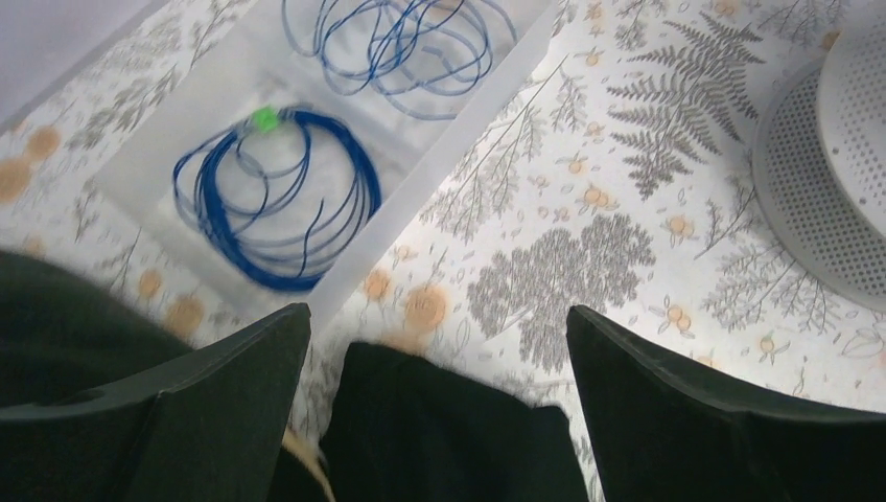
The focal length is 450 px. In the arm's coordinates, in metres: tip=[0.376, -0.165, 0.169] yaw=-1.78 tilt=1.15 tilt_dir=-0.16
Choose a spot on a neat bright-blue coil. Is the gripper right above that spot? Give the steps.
Neat bright-blue coil: pixel (274, 199)
Spot straight below the gripper: (464, 347)
Error right in the picture ≈ -0.139 m
Error up in the picture ≈ 0.106 m
Picture right, in the arm's axes = (cos(yaw), sin(yaw)) = (cos(-1.78), sin(-1.78)) = (-0.208, -0.978)
Picture up, in the arm's axes = (-sin(yaw), cos(yaw)) = (0.978, -0.208)
Move = error right × picture right + error up × picture up = -0.139 × (-0.208, -0.978) + 0.106 × (0.978, -0.208) = (0.133, 0.114) m
Goal = tip + move = (0.376, -0.165) + (0.133, 0.114) = (0.509, -0.051) m
Distance to move = √(0.133² + 0.114²) = 0.175 m
Lined up (within 0.02 m)? 0.175 ≥ 0.02, so no
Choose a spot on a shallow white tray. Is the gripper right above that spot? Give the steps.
Shallow white tray: pixel (443, 167)
Spot straight below the gripper: (464, 347)
Error right in the picture ≈ -0.012 m
Error up in the picture ≈ 0.120 m
Picture right, in the arm's axes = (cos(yaw), sin(yaw)) = (cos(-1.78), sin(-1.78)) = (-0.208, -0.978)
Picture up, in the arm's axes = (-sin(yaw), cos(yaw)) = (0.978, -0.208)
Move = error right × picture right + error up × picture up = -0.012 × (-0.208, -0.978) + 0.120 × (0.978, -0.208) = (0.120, -0.013) m
Goal = tip + move = (0.376, -0.165) + (0.120, -0.013) = (0.496, -0.178) m
Distance to move = √(0.120² + (-0.013)²) = 0.121 m
Lined up (within 0.02 m)? 0.121 ≥ 0.02, so no
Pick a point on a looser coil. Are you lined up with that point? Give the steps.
Looser coil: pixel (397, 42)
Spot straight below the gripper: (464, 347)
Error right in the picture ≈ -0.052 m
Error up in the picture ≈ 0.238 m
Picture right, in the arm's axes = (cos(yaw), sin(yaw)) = (cos(-1.78), sin(-1.78)) = (-0.208, -0.978)
Picture up, in the arm's axes = (-sin(yaw), cos(yaw)) = (0.978, -0.208)
Move = error right × picture right + error up × picture up = -0.052 × (-0.208, -0.978) + 0.238 × (0.978, -0.208) = (0.244, 0.001) m
Goal = tip + move = (0.376, -0.165) + (0.244, 0.001) = (0.620, -0.164) m
Distance to move = √(0.244² + 0.001²) = 0.244 m
Lined up (within 0.02 m)? 0.244 ≥ 0.02, so no
